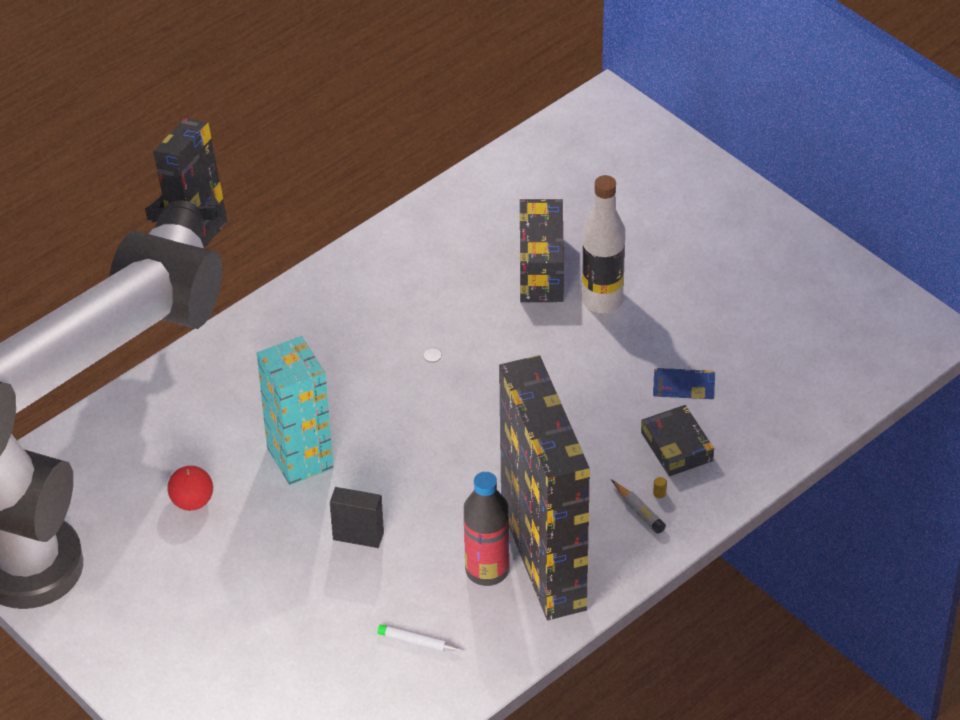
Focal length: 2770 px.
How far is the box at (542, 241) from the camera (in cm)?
412.8
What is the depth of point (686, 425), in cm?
380.9
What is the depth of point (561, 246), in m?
3.974
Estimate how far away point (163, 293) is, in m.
3.665
